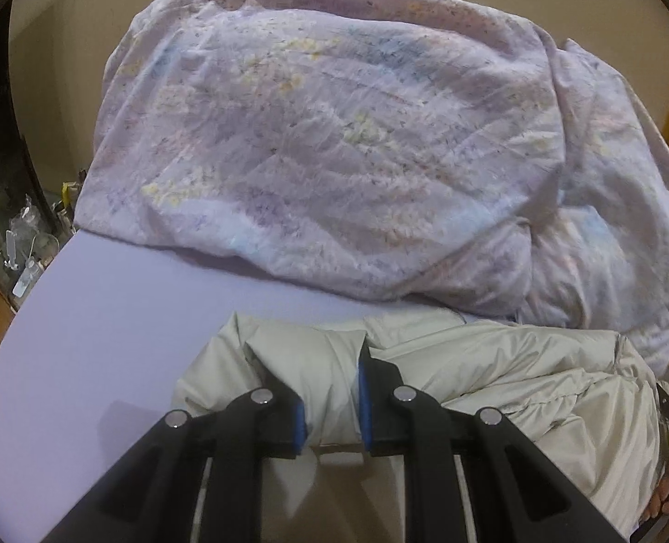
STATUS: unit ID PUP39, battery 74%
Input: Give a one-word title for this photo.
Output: Laundry
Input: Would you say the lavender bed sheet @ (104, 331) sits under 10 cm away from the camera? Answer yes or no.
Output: No
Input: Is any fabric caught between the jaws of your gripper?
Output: Yes, a fold of pale fabric is between them.
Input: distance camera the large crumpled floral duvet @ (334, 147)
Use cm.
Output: Roughly 20.6 cm
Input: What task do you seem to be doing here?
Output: Gripping and handling a pale cloth item
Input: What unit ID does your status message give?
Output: The unit ID is PUP39.
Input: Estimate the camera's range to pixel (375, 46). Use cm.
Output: Roughly 17.3 cm
